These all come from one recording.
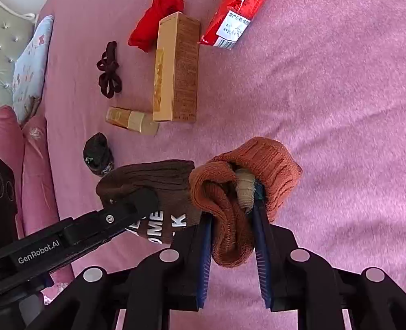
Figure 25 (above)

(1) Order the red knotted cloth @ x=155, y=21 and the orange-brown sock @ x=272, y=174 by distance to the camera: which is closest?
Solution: orange-brown sock
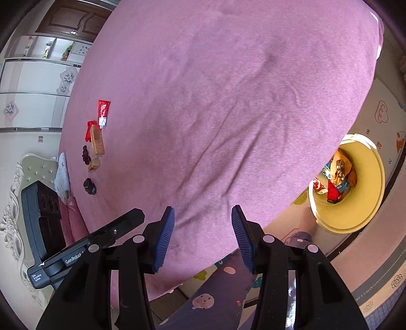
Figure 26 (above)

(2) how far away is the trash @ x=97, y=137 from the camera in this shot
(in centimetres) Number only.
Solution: 46.6
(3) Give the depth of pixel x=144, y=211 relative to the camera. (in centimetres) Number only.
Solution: 34.1
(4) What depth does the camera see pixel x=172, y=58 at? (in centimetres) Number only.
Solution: 27.3
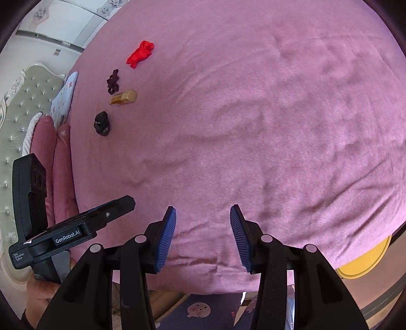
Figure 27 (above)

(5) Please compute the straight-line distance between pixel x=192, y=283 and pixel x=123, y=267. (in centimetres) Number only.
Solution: 25.2
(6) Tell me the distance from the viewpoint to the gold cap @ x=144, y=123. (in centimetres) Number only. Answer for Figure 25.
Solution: 31.0
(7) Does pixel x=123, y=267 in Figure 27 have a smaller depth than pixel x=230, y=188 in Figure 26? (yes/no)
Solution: Yes
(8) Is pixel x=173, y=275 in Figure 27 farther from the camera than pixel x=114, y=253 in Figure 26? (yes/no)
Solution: Yes
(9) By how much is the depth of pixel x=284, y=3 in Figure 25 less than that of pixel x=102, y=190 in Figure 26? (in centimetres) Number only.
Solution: 31.7
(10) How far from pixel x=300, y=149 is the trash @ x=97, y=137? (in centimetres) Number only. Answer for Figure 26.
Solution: 59.2
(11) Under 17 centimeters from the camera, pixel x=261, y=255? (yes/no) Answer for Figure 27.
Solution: Yes
